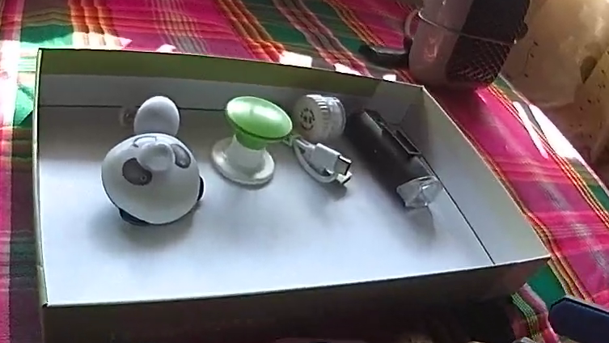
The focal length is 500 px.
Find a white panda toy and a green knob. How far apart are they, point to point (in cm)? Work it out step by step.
White panda toy: at (154, 184), depth ≈ 20.2 cm
Green knob: at (262, 122), depth ≈ 22.8 cm
Difference across the image ≈ 5.6 cm
Depth difference = 22.8 − 20.2 = 2.6 cm
Straight-line distance = √(difference across the image² + depth difference²) = √(5.6² + 2.6²) = 6.2 cm
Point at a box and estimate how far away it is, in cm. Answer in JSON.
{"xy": [280, 257], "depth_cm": 21.8}
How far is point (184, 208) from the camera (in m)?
0.213
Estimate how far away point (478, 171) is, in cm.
26.7
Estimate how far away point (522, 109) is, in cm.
46.5
